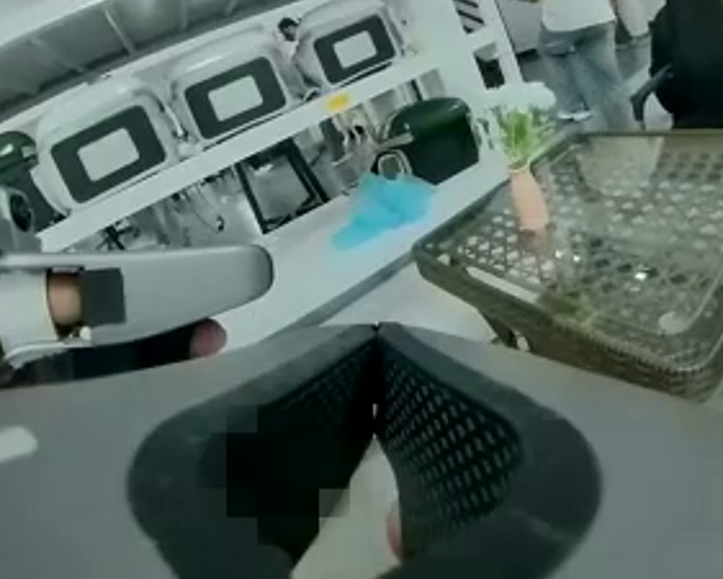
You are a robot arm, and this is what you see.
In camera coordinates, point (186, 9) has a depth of 90.2 cm.
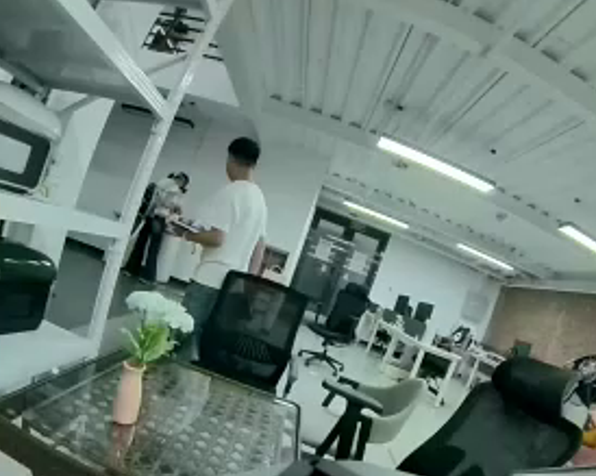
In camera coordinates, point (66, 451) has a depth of 43.3 cm.
